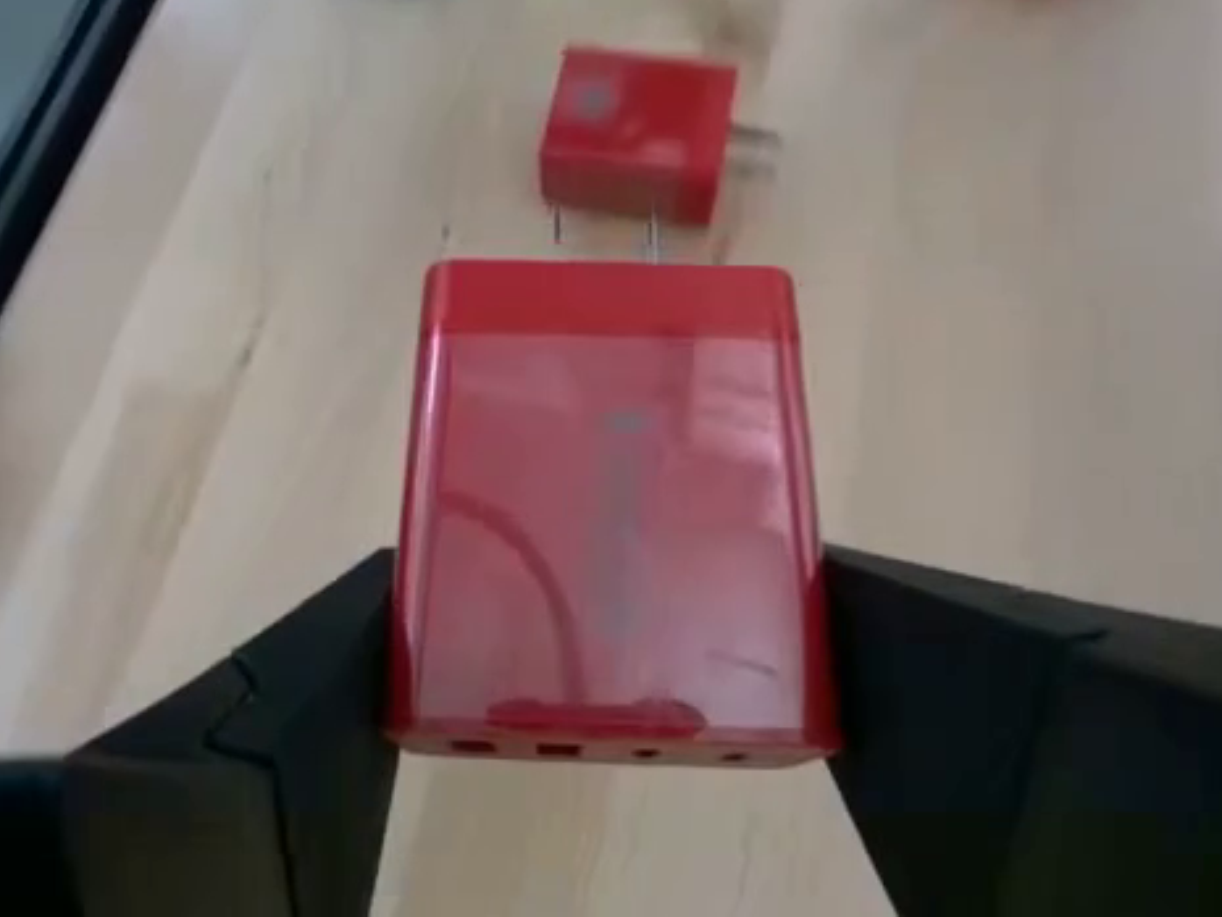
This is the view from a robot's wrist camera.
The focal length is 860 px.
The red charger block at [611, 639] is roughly 4.3 centimeters across.
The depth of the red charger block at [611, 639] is 8.5 centimeters.
